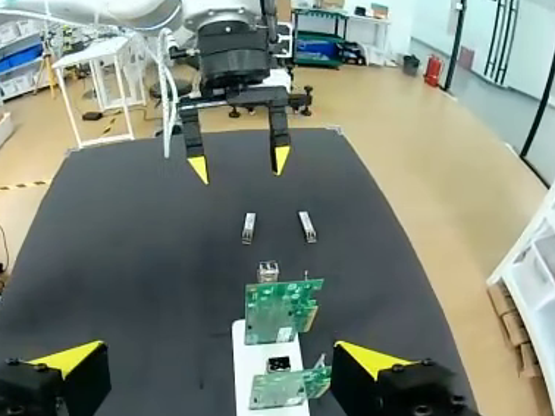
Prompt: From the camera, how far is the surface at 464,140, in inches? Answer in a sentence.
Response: Measured from the camera, the surface at 464,140 is 102.6in away.

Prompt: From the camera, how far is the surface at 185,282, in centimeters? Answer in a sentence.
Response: From the viewpoint of this photo, the surface at 185,282 is 40.6cm away.

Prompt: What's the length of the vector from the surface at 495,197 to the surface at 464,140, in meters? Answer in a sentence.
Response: The surface at 464,140 lies at a distance from the surface at 495,197 of about 0.874m.

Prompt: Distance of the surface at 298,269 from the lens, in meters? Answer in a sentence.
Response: The surface at 298,269 is at a depth of 0.441m.

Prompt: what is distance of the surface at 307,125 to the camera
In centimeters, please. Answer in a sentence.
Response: From the lens, the surface at 307,125 is about 241.1cm away.

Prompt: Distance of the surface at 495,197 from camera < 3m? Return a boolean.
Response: true

